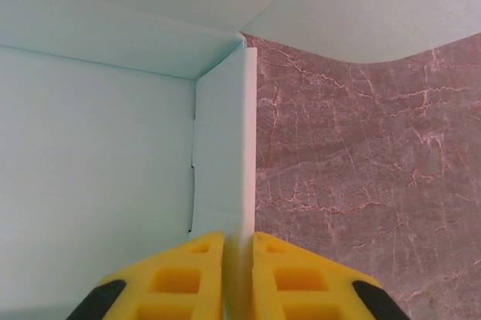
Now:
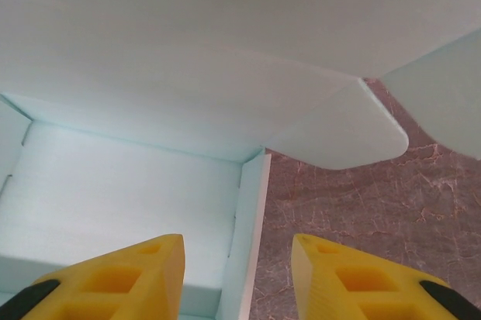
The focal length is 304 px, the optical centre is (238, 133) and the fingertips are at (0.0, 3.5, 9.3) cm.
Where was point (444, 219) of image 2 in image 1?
[433, 181]
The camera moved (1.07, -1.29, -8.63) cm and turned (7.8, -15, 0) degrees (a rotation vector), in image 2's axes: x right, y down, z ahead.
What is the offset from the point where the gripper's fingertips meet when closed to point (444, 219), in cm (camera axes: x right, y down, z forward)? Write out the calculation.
In image 1: (433, 181)
Lens distortion: small
With the camera's turn undone = (433, 181) rotated by (-7.8, 15, 0) degrees = (583, 243)
Disparity in x = 583 - 444 = 139 px
Pixels from centre = 583 - 238 = 345 px
Depth = (focal length * move right - pixels from centre * move ahead) / disparity = (304 * 1.07 - 345 * (-8.63)) / 139 = (325.28 - (-2977.35)) / 139 = 3302.63 / 139 = 23.8 cm
Right of the camera ~ 16.4 cm
Down from the camera ~ 6.8 cm
Offset = (right, down, depth) - fingertips = (16.4, 6.8, 23.8) - (0.0, 3.5, 9.3) = (16.4, 3.3, 14.5) cm
If I closed now, would that point be between the fingertips? no
